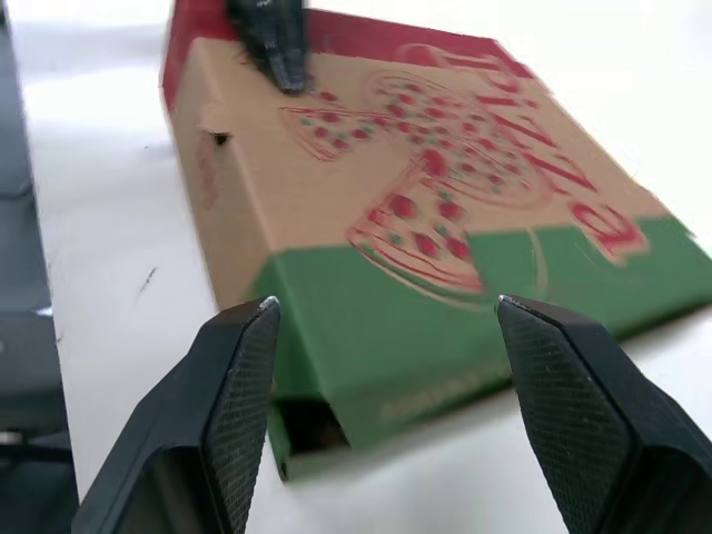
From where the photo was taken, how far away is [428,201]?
0.539ft

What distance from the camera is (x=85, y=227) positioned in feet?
0.65

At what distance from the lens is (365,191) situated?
15.5 cm

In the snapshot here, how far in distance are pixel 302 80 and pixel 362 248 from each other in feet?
0.28

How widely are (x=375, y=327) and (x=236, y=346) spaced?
0.184 ft

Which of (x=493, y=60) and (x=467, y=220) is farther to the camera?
(x=493, y=60)

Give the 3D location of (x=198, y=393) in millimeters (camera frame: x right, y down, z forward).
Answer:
(-23, 18, 63)

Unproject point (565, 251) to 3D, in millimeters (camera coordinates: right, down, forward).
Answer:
(84, -7, 174)

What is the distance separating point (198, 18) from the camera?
0.18m

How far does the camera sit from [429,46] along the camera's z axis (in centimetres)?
25.3

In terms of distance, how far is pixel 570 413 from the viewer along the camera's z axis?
0.07 meters

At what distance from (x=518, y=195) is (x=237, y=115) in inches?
4.73

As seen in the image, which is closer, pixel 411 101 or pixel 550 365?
pixel 550 365

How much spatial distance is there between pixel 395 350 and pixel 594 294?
0.303ft

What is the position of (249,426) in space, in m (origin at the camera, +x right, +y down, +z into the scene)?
(-0.018, 0.027, 0.074)

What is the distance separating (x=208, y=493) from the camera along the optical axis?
0.198 ft

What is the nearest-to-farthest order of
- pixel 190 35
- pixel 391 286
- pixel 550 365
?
1. pixel 550 365
2. pixel 391 286
3. pixel 190 35

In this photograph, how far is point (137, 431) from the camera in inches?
2.37

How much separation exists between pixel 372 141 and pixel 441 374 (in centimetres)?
9.8

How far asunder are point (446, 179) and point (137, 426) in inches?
5.78

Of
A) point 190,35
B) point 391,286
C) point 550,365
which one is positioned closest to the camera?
point 550,365

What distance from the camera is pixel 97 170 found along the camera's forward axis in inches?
8.64
